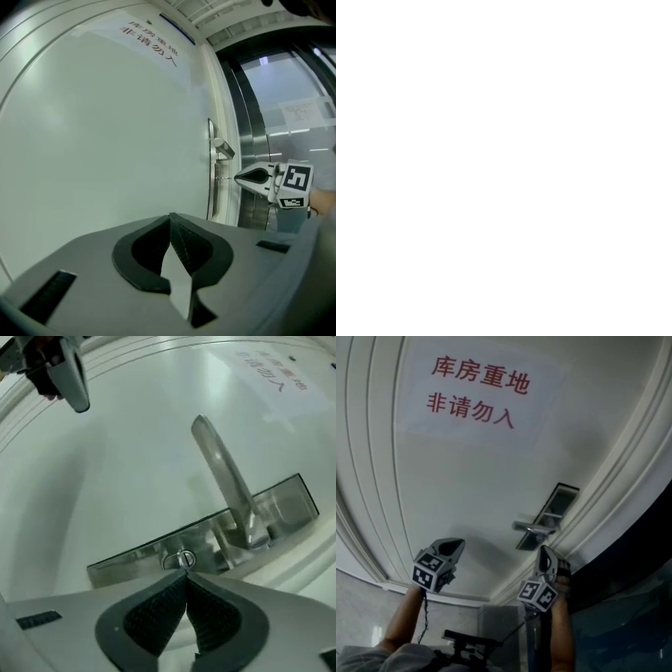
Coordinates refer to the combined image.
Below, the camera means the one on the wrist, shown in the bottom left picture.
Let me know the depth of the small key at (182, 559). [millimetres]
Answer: 166
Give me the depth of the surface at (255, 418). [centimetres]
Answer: 19.3
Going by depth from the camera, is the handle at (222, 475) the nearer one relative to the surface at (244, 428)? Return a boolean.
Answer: true
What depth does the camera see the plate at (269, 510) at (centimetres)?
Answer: 15.8
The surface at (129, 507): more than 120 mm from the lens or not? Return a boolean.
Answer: true
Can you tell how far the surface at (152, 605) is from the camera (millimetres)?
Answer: 65
